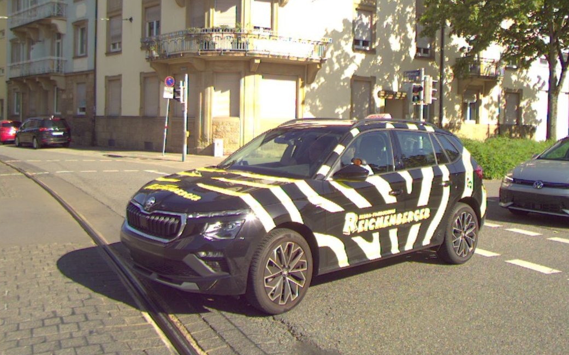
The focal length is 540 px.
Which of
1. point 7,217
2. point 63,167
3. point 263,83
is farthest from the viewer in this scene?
point 263,83

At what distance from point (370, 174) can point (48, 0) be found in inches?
1275

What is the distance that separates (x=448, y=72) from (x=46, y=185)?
24293mm

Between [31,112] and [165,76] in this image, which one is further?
[31,112]

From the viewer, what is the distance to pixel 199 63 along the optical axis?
2307 centimetres

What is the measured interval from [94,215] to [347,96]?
1979 cm

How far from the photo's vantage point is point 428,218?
5678 millimetres

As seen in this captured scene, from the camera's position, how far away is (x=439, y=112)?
98.2 feet

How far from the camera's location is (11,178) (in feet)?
40.3

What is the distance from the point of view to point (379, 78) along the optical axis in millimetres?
27411

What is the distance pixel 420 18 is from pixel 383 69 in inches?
154

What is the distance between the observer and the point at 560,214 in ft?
30.4

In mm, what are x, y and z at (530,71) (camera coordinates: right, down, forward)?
(15664, -6578, 34697)

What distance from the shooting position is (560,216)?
899 cm

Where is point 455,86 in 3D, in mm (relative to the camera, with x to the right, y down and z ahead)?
(9573, -4917, 30414)

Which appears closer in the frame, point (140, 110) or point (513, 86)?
point (140, 110)

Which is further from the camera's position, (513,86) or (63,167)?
(513,86)

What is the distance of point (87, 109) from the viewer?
30.6 m

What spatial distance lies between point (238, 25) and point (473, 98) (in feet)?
52.3

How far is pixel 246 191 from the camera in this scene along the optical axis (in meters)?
4.13

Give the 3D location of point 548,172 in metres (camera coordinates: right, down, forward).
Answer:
(4.14, -0.09, 8.69)

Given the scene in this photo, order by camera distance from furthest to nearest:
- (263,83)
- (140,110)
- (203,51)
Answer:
(140,110) > (263,83) > (203,51)

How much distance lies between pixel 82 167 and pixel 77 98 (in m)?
19.0
